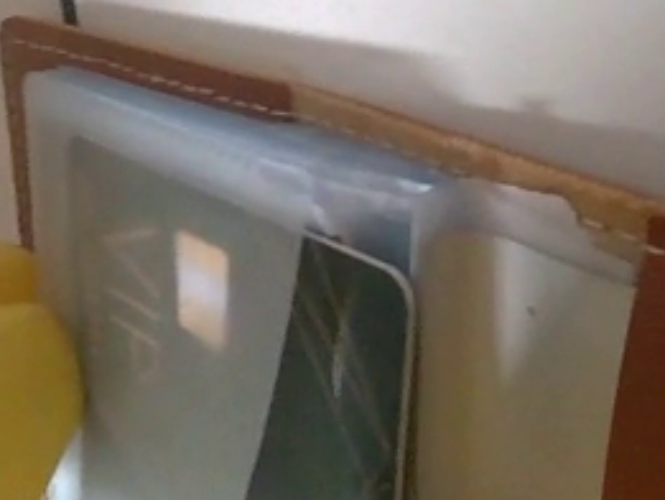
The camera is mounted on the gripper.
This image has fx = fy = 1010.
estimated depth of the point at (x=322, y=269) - 9.3 centimeters
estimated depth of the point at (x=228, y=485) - 11.0 centimeters
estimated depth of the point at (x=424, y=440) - 9.3 centimeters
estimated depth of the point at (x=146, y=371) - 11.7 centimeters
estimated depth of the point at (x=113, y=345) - 12.1 centimeters
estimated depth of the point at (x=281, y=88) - 10.3 centimeters
